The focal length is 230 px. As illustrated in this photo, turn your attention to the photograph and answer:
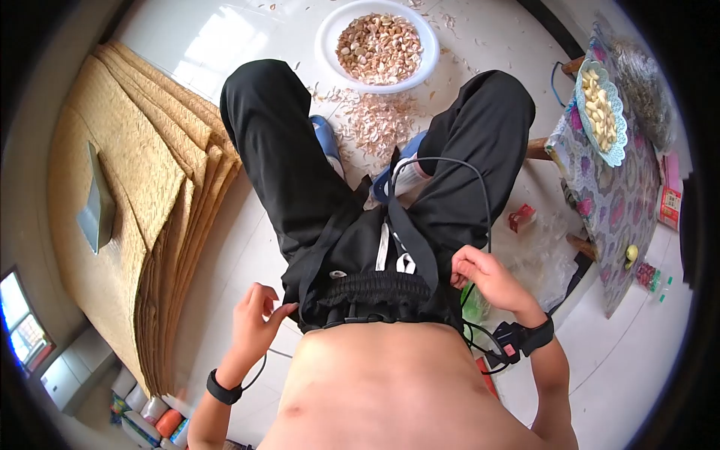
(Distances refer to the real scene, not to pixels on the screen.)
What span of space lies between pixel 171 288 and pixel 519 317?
112.6 centimetres

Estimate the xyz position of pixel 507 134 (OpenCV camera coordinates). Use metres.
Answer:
(0.238, -0.144, 0.259)

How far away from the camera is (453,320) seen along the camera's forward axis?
0.845 feet

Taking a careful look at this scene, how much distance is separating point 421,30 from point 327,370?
2.598 ft

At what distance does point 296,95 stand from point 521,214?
762 millimetres

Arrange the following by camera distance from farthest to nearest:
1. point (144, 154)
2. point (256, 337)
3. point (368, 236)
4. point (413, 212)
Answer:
point (144, 154)
point (413, 212)
point (368, 236)
point (256, 337)

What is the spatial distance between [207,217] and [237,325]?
56.8 centimetres

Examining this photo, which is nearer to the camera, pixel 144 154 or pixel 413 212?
pixel 413 212

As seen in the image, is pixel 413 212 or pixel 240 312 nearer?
pixel 240 312

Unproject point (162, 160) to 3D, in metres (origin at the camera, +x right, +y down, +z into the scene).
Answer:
(-0.629, -0.241, 0.568)

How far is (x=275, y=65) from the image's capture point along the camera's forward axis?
281 mm

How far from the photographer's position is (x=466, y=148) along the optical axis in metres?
0.309

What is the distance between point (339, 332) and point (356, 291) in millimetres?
57

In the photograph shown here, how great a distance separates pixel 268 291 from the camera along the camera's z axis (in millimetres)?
298

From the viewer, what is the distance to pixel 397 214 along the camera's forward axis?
326 mm

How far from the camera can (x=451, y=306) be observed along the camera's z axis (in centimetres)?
26.6

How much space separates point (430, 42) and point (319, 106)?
1.275ft

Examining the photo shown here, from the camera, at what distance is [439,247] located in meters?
0.312

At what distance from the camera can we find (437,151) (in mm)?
414

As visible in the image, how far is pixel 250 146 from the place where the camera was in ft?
0.988

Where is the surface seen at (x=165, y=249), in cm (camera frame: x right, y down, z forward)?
(-70.3, 7.1, 68.3)

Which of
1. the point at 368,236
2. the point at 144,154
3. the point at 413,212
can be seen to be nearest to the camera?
the point at 368,236
